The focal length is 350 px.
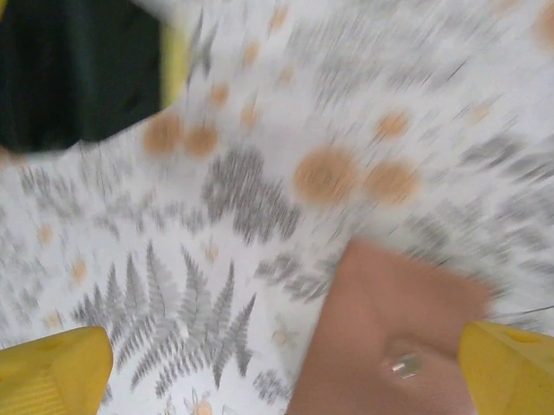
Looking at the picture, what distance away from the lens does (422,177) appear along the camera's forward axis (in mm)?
207

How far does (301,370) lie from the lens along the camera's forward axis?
202 millimetres

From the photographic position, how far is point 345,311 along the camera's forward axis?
201 millimetres

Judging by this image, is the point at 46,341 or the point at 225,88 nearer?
the point at 46,341

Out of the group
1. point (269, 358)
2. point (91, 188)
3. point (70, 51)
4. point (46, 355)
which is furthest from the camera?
point (91, 188)

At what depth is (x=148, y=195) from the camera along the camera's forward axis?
0.280 metres

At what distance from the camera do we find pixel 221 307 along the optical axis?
0.231 meters

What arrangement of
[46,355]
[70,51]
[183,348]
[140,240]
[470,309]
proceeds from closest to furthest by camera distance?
[46,355] → [70,51] → [470,309] → [183,348] → [140,240]

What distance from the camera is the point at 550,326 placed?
0.544ft

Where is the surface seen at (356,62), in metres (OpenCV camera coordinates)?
(0.056, -0.102, 0.244)

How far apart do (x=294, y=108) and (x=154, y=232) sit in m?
0.140

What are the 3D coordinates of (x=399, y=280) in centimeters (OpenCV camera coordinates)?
(6.9, 4.1, 19.6)

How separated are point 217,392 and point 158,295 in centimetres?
7.9

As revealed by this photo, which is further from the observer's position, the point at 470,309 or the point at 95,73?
the point at 470,309

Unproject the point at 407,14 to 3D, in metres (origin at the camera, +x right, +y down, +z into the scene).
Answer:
(0.090, -0.133, 0.239)

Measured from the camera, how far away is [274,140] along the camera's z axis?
0.823ft

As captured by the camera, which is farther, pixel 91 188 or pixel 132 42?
pixel 91 188

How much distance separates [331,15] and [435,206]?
0.165m

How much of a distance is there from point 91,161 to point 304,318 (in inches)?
9.33

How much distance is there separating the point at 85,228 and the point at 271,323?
0.185 meters

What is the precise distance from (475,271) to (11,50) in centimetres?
21.6

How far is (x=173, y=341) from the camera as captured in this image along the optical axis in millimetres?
237

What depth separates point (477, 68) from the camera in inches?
8.34
